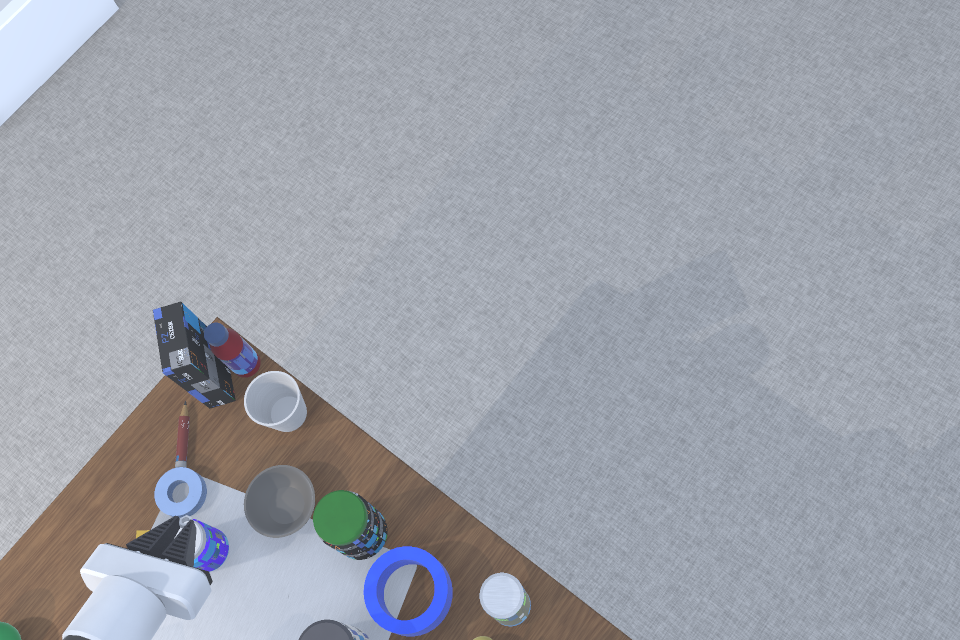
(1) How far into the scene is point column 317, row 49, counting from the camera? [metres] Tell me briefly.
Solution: It's 2.44 metres away.
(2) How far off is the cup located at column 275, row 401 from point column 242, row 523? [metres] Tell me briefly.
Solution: Roughly 0.18 metres.
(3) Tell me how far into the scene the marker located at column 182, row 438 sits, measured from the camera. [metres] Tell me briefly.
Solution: Roughly 1.41 metres.
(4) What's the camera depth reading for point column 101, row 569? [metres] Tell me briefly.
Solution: It's about 1.00 metres away.
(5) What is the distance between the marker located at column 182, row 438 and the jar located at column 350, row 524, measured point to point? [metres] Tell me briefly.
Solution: My estimate is 0.33 metres.
